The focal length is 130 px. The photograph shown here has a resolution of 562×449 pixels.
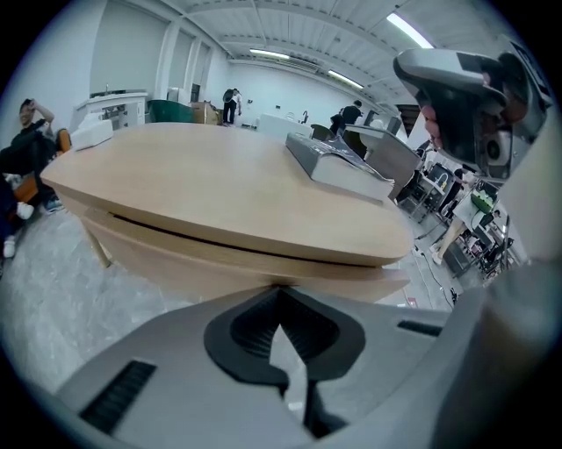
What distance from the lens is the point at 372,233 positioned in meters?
0.13

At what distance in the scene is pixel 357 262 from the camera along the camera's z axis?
4.25 inches

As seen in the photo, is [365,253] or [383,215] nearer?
[365,253]

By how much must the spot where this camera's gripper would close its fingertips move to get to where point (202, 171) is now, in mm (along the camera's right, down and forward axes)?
(-95, -110, 22)

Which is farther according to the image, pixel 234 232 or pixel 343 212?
pixel 343 212

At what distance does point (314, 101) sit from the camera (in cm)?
374.1

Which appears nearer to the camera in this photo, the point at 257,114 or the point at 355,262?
the point at 355,262

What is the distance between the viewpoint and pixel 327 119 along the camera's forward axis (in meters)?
4.11

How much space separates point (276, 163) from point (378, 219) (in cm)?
17.7

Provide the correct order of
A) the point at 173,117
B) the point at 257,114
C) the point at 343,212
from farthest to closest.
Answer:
the point at 257,114 > the point at 173,117 > the point at 343,212

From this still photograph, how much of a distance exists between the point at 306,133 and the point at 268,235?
6.749 feet

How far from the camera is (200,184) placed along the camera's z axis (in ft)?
0.37

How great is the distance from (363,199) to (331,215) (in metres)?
0.12

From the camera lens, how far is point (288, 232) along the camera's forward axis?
0.10 meters

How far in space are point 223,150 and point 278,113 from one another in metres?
5.57

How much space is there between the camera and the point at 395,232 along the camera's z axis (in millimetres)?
150

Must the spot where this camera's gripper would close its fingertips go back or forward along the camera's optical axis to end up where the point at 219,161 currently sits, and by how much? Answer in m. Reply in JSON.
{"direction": "forward", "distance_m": 0.051}

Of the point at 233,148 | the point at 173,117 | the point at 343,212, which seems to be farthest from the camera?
the point at 173,117

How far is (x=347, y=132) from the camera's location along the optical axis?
125.2cm

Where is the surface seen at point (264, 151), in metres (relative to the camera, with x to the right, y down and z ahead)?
(-0.030, -0.145, 0.252)

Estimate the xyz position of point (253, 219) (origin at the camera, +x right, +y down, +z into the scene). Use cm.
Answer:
(-1.9, -0.2, 9.7)

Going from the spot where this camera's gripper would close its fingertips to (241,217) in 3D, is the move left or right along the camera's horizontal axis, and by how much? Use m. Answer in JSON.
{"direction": "left", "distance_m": 0.036}

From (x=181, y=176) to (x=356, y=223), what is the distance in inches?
7.62

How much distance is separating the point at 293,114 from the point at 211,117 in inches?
116.93

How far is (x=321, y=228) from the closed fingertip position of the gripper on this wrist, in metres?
0.06

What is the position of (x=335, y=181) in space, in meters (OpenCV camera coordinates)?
(0.090, -0.065, 0.201)

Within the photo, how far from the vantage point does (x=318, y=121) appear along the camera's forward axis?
4.19 m
